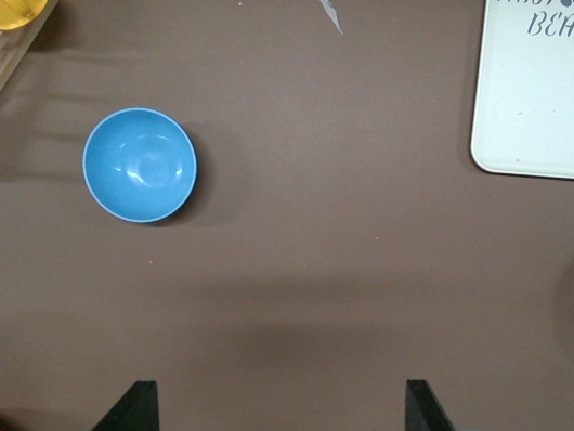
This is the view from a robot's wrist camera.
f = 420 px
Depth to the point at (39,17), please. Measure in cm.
The camera is 53.9 centimeters from the point at (39,17).
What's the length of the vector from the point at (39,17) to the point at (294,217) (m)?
Approximately 0.399 meters.
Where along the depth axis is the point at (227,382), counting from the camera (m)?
Around 0.570 meters.
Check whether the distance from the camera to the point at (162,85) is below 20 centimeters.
No
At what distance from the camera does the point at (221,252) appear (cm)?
56.0 centimeters.
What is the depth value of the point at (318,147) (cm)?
Its depth is about 54.7 centimeters.
